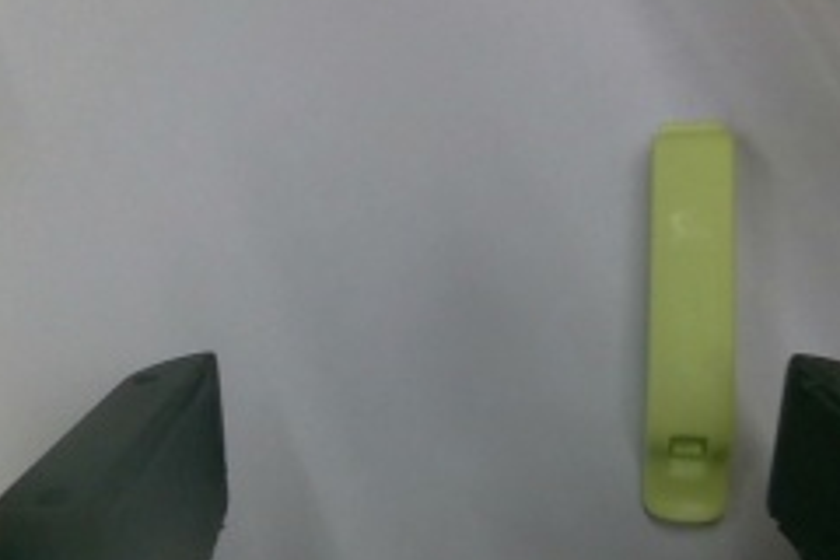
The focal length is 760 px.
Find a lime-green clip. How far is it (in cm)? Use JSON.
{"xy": [691, 306], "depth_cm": 12.2}
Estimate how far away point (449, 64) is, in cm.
15.1
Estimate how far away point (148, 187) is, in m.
0.164
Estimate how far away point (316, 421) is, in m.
0.146
